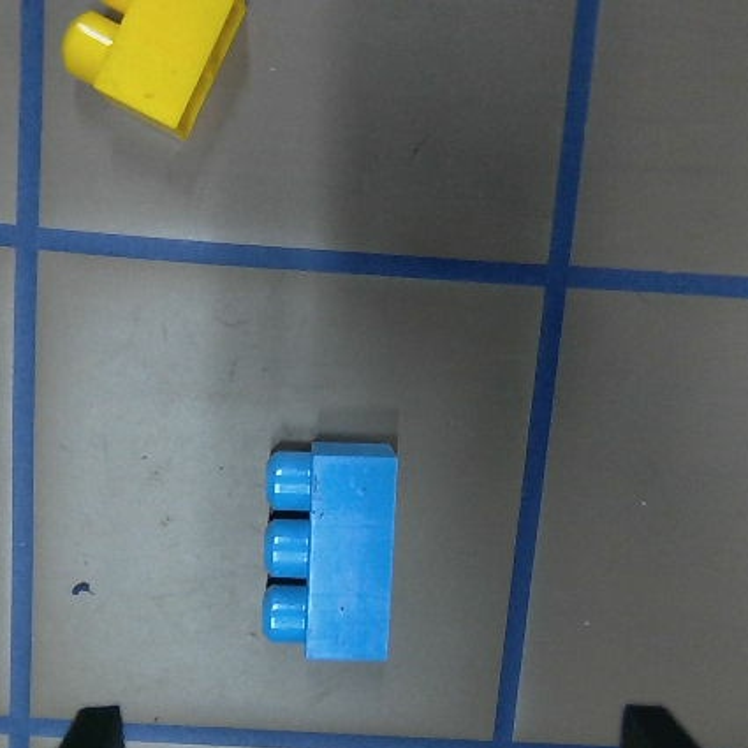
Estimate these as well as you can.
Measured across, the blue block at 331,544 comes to 2.3 in.
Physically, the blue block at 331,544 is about 3.8 in in length.
